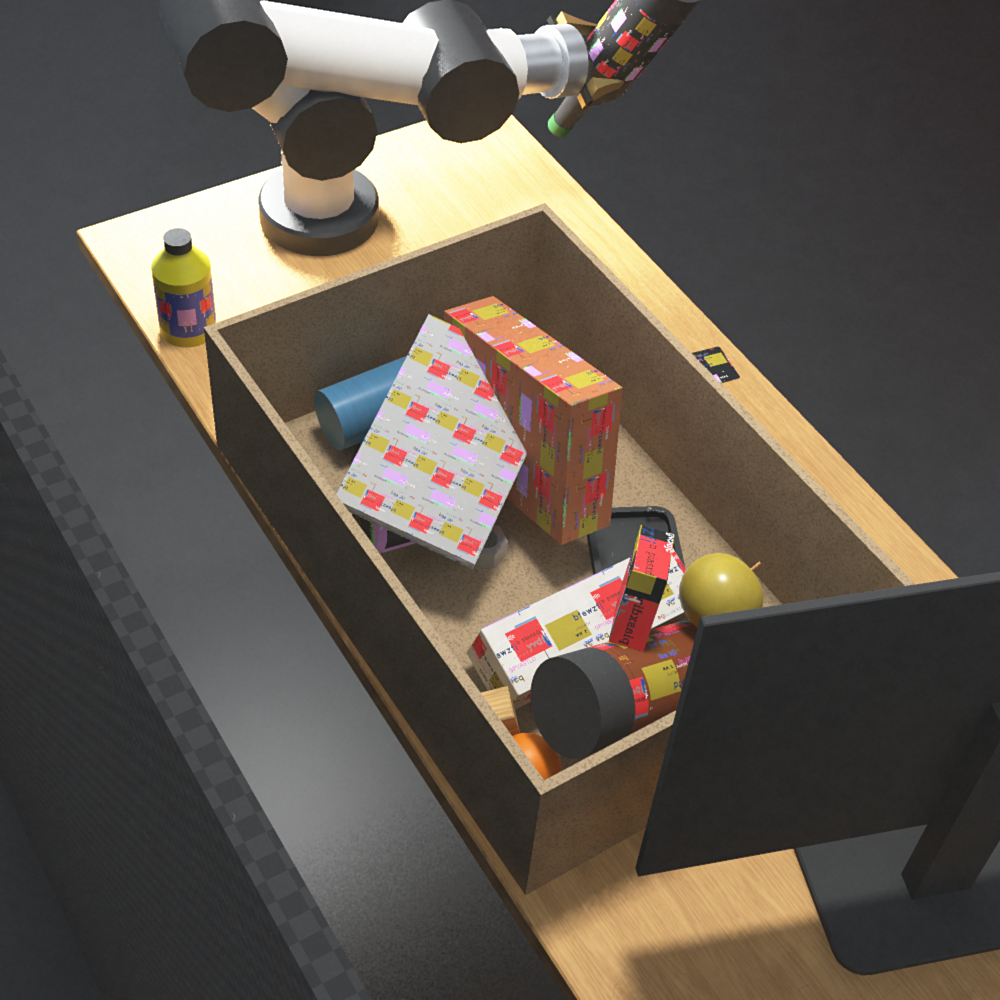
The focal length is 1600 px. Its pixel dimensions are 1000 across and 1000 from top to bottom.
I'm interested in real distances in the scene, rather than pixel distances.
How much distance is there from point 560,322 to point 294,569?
416mm

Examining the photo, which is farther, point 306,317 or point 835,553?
point 306,317

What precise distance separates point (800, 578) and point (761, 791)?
36.6 cm

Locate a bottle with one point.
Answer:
(183, 290)

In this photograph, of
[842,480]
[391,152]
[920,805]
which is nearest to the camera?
[920,805]

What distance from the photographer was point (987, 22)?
12.974ft

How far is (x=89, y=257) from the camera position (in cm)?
188.9

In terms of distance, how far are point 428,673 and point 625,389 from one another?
0.466m

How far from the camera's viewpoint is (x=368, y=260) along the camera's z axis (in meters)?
1.892

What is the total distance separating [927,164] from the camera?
11.700 feet

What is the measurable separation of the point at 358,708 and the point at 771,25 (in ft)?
7.171

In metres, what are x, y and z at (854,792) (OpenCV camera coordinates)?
(0.279, 0.230, 1.259)

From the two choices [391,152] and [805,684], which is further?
[391,152]

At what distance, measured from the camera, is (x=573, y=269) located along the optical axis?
1697 millimetres

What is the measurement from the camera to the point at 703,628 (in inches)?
40.55

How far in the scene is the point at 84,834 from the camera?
1.444 m

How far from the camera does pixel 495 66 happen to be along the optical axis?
5.697 feet

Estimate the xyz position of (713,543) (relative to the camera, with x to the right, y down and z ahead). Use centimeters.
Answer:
(21.8, 4.5, 163.7)
